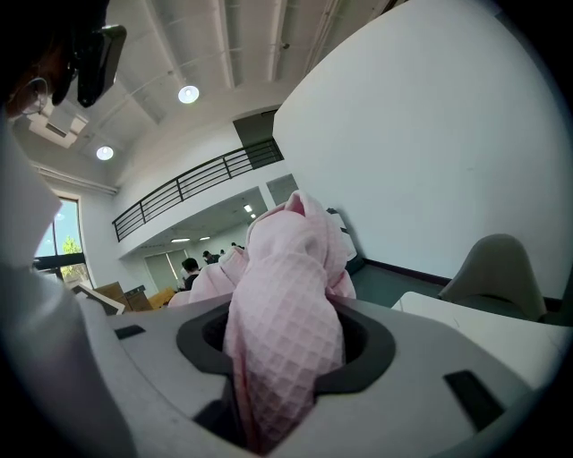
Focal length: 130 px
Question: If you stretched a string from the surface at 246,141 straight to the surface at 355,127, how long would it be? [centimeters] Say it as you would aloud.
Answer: Three hundred eighty-four centimetres

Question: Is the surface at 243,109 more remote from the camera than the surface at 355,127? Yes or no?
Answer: Yes

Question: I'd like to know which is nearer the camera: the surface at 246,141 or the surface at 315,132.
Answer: The surface at 315,132

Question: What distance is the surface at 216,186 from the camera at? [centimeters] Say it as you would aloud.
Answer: Three hundred forty-three centimetres

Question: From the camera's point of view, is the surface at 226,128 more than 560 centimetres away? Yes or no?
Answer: No

